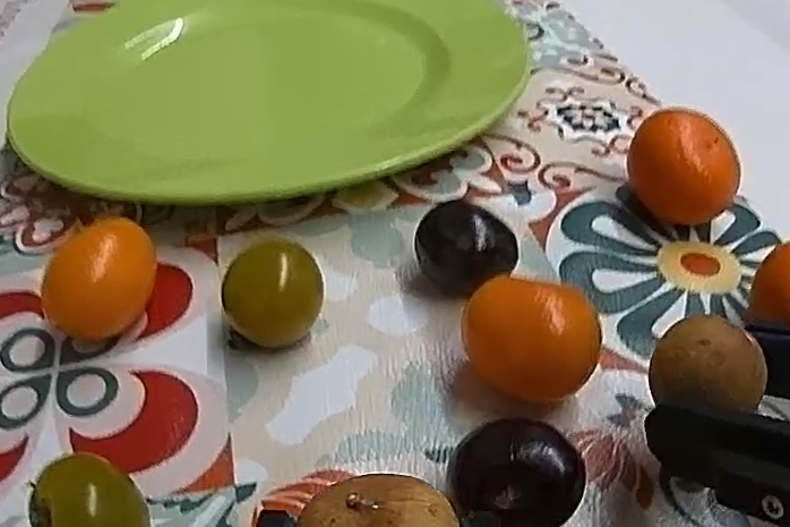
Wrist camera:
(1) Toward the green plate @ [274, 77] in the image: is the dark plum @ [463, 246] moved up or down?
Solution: Up.
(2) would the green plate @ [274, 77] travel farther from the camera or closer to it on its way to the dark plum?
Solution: Closer.
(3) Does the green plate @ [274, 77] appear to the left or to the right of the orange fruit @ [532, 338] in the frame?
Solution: Left.
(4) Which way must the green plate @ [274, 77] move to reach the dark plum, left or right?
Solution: Right.
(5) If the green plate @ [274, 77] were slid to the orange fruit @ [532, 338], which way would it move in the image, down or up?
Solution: Down.
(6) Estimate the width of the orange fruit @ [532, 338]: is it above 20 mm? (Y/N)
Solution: Y.
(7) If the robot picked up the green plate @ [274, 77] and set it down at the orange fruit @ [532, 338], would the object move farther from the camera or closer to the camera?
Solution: Closer.
